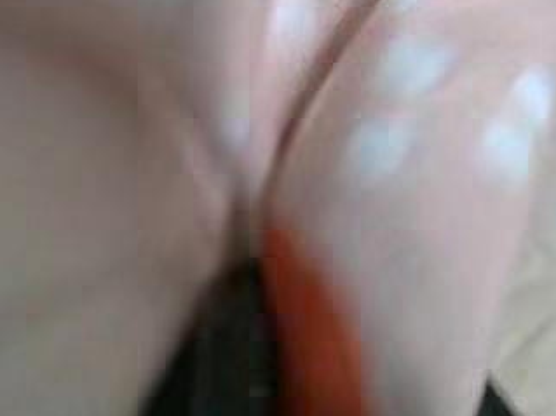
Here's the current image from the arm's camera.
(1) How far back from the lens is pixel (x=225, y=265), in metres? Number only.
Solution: 0.090
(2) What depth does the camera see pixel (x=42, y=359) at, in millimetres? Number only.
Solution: 82
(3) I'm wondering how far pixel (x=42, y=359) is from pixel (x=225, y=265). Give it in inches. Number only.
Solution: 1.0
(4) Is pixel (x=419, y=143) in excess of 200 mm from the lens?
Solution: No
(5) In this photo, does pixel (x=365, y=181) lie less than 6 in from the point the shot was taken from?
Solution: Yes
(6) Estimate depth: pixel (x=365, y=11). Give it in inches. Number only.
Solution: 3.6
